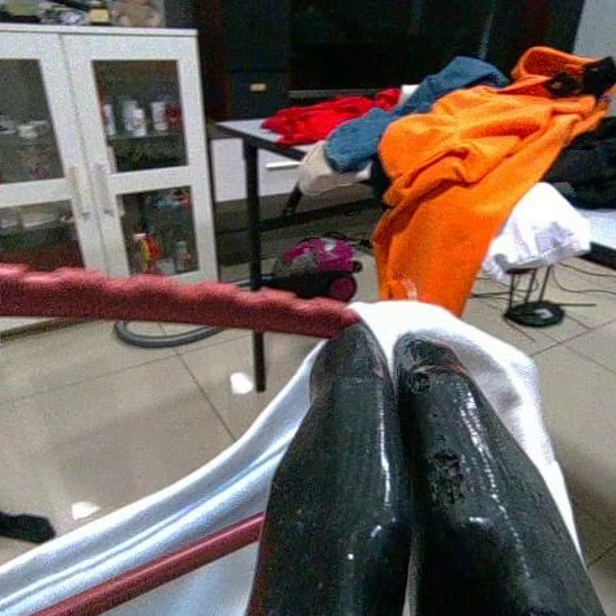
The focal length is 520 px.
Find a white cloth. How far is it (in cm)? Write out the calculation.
Location: (544, 231)
Opposite edges: (500, 278), (572, 206)
Apparent span = √((572 − 500)² + (278 − 206)²) = 102 px
True span ≈ 11.0 cm
Distance from the camera = focal length × true span ÷ apparent span = 520 × 11.0 ÷ 102 = 56.1 cm
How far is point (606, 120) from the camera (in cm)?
72.5
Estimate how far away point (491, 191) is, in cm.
60.9
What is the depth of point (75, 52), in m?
1.347
